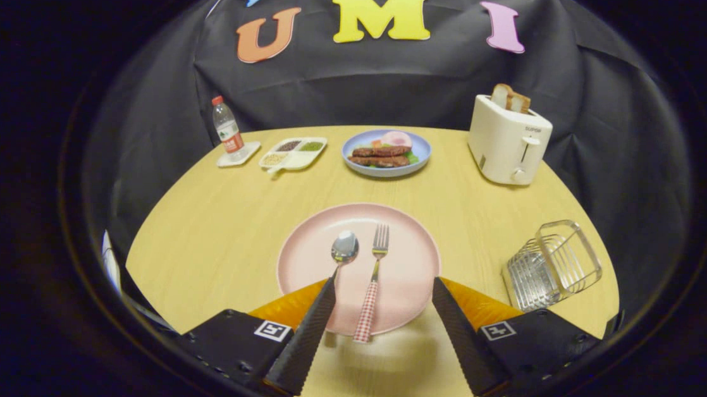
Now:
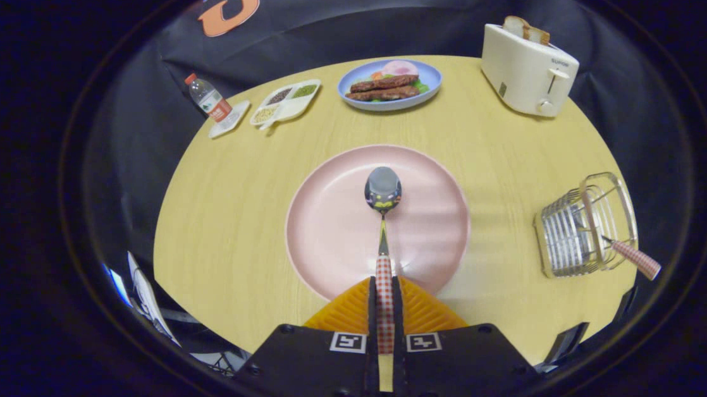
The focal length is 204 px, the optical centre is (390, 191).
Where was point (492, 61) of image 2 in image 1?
[477, 132]
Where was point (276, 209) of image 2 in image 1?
[270, 243]
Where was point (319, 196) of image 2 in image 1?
[312, 238]
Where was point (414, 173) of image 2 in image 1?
[398, 229]
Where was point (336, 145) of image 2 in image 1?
[333, 200]
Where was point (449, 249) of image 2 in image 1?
[422, 292]
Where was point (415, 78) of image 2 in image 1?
[409, 149]
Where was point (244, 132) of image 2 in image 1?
[251, 170]
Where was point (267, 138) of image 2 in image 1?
[272, 181]
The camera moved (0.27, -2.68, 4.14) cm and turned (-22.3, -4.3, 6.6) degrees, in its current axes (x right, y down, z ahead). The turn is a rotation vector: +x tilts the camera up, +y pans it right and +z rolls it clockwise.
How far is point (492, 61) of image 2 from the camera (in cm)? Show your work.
Same point in image 1: (477, 132)
Lens distortion: too large to triangulate
Estimated depth ≈ 28.4 cm
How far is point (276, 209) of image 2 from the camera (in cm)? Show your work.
Same point in image 1: (270, 243)
Lens distortion: too large to triangulate
Estimated depth ≈ 24.5 cm
